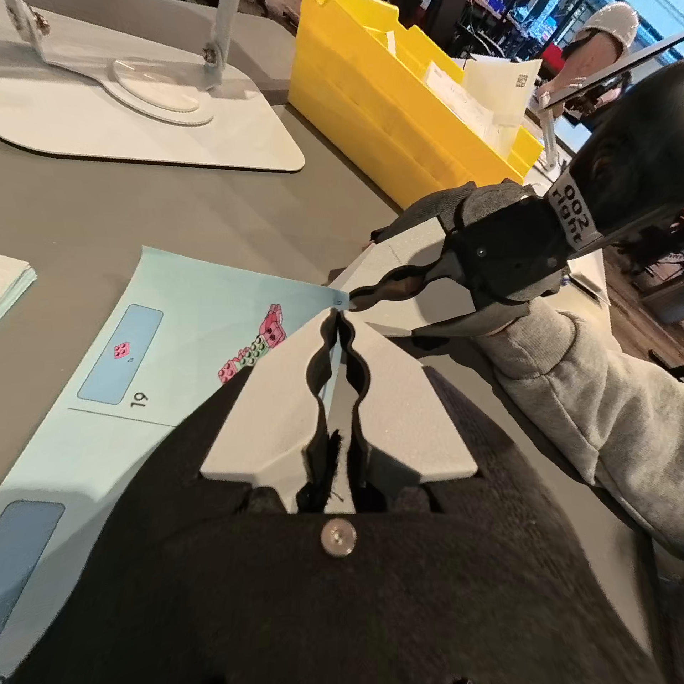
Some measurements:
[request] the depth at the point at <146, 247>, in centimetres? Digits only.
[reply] 17.8
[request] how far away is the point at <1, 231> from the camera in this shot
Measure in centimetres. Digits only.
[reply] 14.7
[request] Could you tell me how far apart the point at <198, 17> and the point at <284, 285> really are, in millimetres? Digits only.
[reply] 409
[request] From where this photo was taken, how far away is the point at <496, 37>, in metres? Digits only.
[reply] 4.060
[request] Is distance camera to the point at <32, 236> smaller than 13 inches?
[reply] yes
